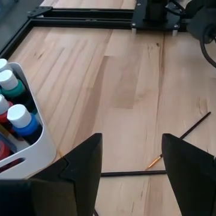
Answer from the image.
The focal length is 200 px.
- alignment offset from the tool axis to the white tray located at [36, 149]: 12 centimeters to the left / 9 centimeters down
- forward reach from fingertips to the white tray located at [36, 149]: 14 centimeters
